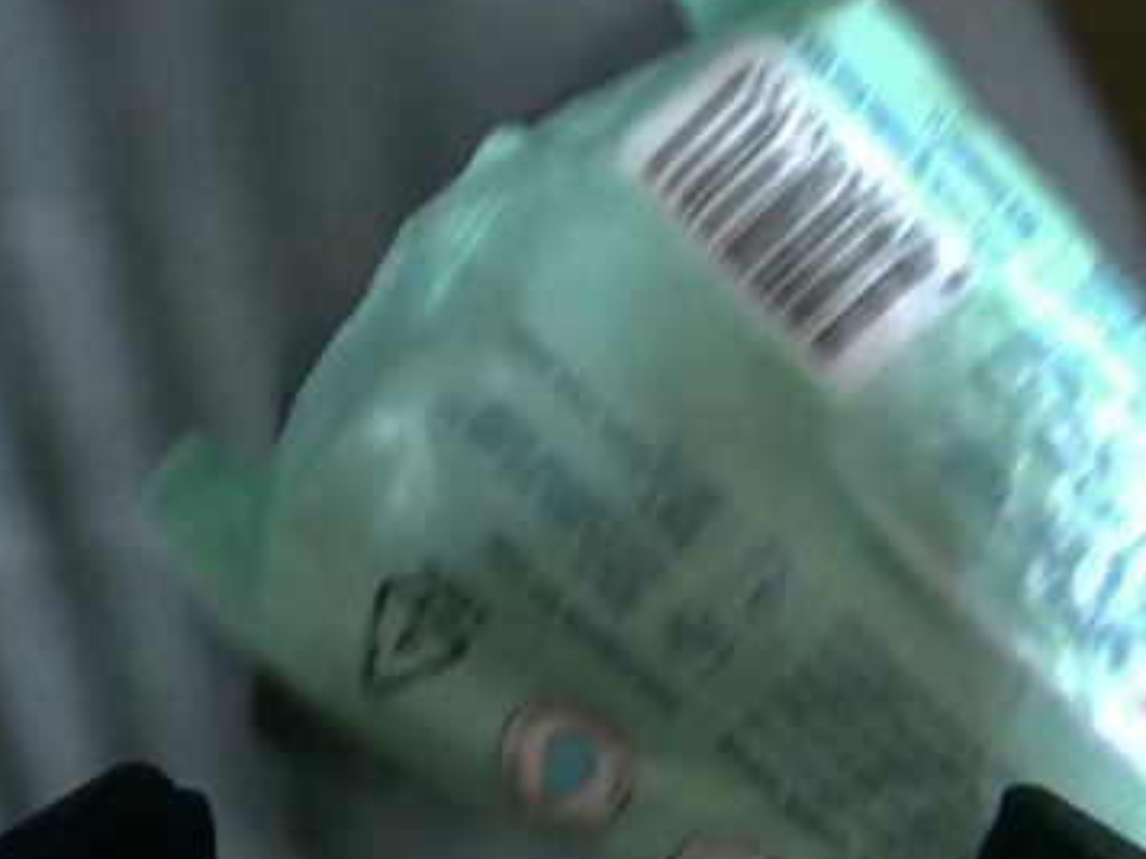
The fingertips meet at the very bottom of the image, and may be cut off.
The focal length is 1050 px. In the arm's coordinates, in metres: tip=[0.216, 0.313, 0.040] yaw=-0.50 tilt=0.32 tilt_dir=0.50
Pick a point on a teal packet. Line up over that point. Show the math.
Teal packet: at (767, 532)
Going straight down, the gripper lands at: (573, 829)
Error right in the picture ≈ 0.016 m
Error up in the picture ≈ 0.028 m
Picture right, in the arm's axes = (cos(yaw), sin(yaw)) = (cos(-0.50), sin(-0.50)) = (0.878, -0.479)
Picture up, in the arm's axes = (-sin(yaw), cos(yaw)) = (0.479, 0.878)
Move = error right × picture right + error up × picture up = 0.016 × (0.878, -0.479) + 0.028 × (0.479, 0.878) = (0.027, 0.017) m
New position = tip + move = (0.216, 0.313) + (0.027, 0.017) = (0.243, 0.330) m
Distance to move = √(0.027² + 0.017²) = 0.032 m
Lined up already (within 0.02 m)? 0.032 ≥ 0.02, so no
